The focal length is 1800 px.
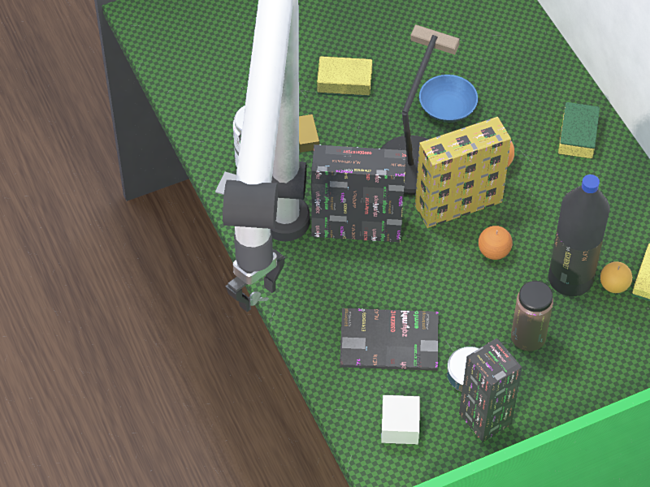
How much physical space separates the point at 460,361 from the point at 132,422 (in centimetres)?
105.6

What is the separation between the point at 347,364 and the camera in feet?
11.038

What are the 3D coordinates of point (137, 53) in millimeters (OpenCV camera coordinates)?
(-395, -402, 3808)

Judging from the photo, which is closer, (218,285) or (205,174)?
(205,174)

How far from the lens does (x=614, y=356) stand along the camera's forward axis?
3386mm

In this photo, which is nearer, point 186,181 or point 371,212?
point 371,212

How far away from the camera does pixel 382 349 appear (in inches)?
133.18

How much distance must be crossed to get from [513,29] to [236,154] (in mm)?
691

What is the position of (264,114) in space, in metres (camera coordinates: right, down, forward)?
(-0.096, -0.204, 2.858)

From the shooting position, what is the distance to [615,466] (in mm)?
3295

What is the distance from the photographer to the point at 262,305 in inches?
135.76

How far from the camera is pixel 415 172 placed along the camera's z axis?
11.839 ft

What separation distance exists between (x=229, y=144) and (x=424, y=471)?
0.834 metres

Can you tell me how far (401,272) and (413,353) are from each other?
190 mm

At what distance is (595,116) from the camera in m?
3.666

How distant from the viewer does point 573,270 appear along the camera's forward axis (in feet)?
11.128

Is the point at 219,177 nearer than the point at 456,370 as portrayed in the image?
No
